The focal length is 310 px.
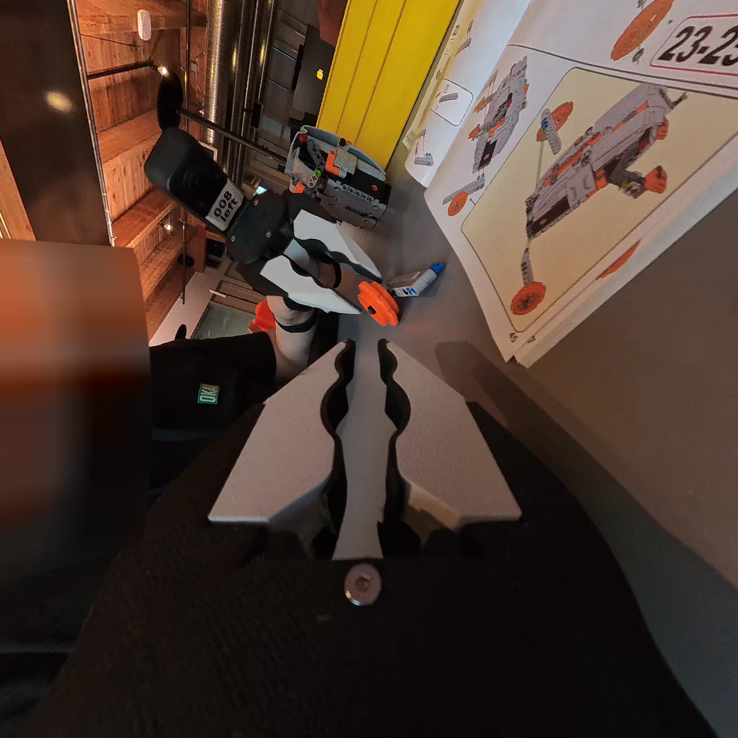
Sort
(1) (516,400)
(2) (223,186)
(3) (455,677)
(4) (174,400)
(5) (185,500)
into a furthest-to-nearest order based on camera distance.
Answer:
(4) (174,400)
(2) (223,186)
(1) (516,400)
(5) (185,500)
(3) (455,677)

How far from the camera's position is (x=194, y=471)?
0.07m

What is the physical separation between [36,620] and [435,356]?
338mm

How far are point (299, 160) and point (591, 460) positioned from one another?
1.242ft

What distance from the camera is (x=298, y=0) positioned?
492.6 centimetres

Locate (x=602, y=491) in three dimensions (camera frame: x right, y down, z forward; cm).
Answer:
(5.9, 3.1, 7.8)

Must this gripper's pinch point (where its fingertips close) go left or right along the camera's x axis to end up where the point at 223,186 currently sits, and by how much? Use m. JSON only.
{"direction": "left", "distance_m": 0.121}

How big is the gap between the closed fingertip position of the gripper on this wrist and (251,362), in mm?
369

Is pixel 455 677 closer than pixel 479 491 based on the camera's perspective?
Yes

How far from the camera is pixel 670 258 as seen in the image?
77 millimetres

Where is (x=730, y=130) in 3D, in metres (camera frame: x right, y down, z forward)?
(0.084, -0.055, 0.072)

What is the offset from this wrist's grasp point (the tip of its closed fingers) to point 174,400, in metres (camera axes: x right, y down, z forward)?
(-0.243, 0.053, 0.236)

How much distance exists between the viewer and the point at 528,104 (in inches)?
5.59

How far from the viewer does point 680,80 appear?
8.5cm

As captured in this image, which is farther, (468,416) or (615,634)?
(468,416)

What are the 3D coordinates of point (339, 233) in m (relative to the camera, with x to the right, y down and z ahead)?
(-0.024, -0.111, 0.254)

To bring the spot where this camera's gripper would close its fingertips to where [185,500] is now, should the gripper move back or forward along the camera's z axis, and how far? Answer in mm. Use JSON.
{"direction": "back", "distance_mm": 86}

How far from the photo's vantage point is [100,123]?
392.2 cm

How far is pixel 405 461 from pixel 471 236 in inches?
5.26

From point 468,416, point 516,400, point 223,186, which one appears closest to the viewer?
point 468,416

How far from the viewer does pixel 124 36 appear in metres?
3.93

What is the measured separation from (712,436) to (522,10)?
240 mm

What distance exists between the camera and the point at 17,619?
0.721 ft

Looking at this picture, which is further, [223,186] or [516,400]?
[223,186]

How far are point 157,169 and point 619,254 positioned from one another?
0.28m

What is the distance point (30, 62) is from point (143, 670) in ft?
11.98

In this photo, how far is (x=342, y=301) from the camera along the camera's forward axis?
244mm
